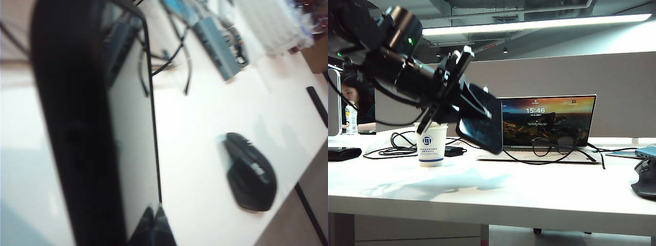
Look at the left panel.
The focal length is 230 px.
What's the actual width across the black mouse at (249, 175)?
Somewhere near 6.4 cm.

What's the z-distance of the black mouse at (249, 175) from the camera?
About 31.8 cm from the camera.

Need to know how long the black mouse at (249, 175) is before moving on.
Probably 10.0 cm.

